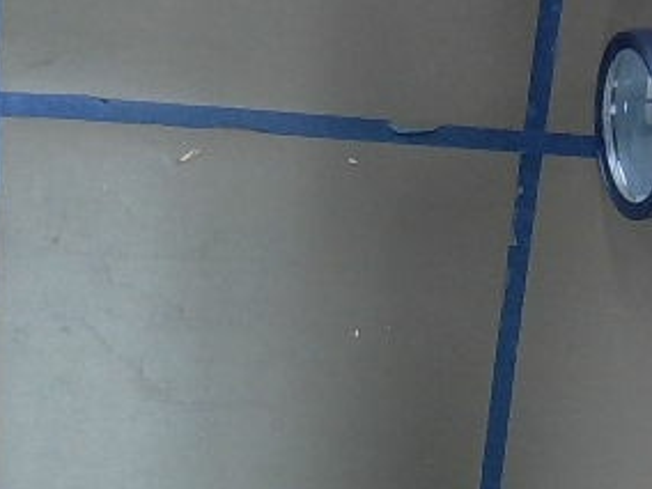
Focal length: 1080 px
The camera's distance to the spot at pixel <366, 311> comes out to 48.8 cm.
The distance between the lens and the spot at pixel <467, 444> is 50.0 cm.
The distance separating the spot at pixel <347, 441> and the spot at pixel <517, 407> is roughly 8.1 cm.
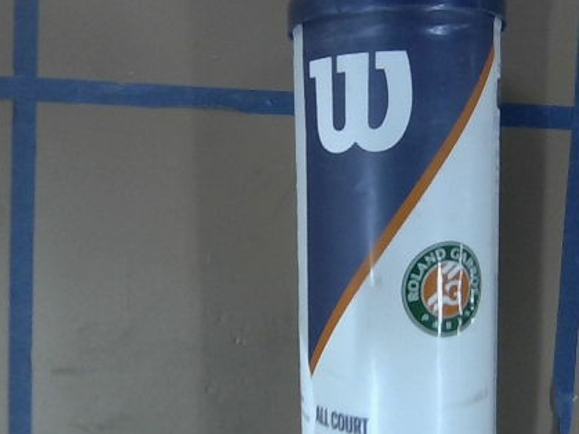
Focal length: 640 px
The camera's distance to the spot at pixel <159, 321> comes out to 27.9 cm.
The distance between the lens and the spot at pixel <13, 108> is 27.7 cm.
The distance separating the spot at pixel <111, 33> and the spot at pixel <159, 321> is roughly 12.1 cm.
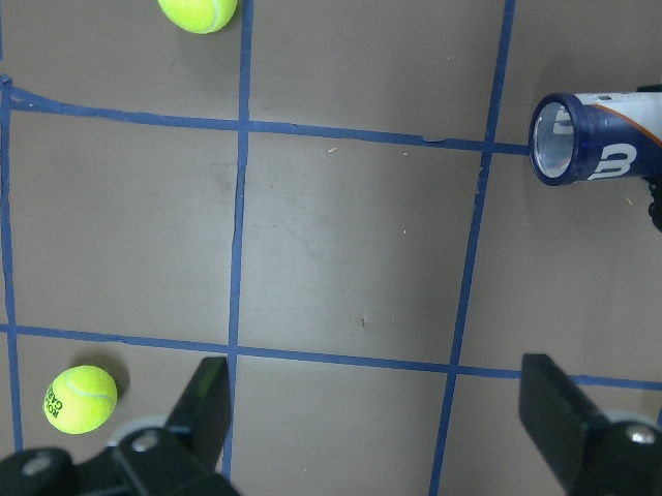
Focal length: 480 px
The camera's distance to the spot at pixel <539, 122> comes out to 42.1 cm.
The distance between the lens and the spot at pixel <240, 14> is 44.7 cm.
The distance separating the spot at pixel <87, 405> and the spot at pixel <95, 71> is roughly 32.4 cm.
